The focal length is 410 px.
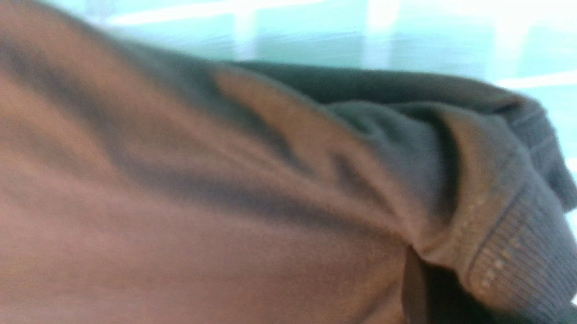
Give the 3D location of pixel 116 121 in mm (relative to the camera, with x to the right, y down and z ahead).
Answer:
(-62, -16, 141)

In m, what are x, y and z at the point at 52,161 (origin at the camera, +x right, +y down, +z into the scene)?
(-0.087, -0.003, 0.147)

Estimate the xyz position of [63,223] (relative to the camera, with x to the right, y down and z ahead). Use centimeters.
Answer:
(-8.9, 2.1, 15.7)

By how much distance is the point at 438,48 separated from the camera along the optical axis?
0.480ft

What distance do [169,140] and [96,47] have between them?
38 mm

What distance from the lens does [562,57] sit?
0.151 metres

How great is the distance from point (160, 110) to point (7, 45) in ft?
0.176

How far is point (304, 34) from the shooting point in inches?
5.55

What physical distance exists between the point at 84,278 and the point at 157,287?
0.099ft

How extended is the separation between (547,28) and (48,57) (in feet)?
0.568

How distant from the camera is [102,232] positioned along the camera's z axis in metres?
0.157

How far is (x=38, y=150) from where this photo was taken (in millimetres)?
146

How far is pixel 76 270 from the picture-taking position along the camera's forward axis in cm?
16.6

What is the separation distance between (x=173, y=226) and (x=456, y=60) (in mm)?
120

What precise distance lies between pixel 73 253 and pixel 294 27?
122 millimetres

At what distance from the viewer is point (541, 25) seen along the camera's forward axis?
146 millimetres

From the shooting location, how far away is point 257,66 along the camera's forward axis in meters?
0.143

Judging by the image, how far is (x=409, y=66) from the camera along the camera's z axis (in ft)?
0.485
